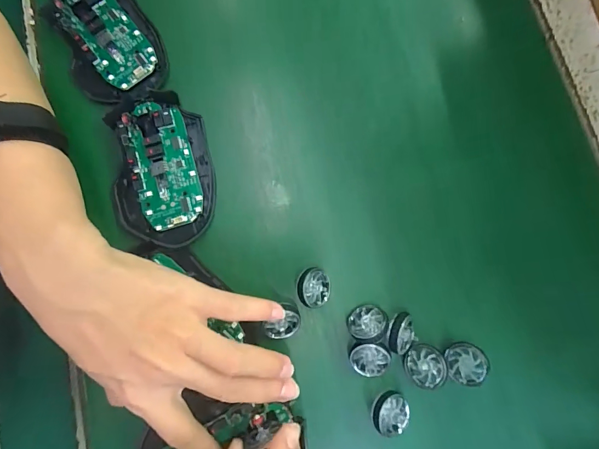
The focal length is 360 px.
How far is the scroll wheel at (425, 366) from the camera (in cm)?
23.2
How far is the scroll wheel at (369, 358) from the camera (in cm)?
23.4
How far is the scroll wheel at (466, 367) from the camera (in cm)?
23.5
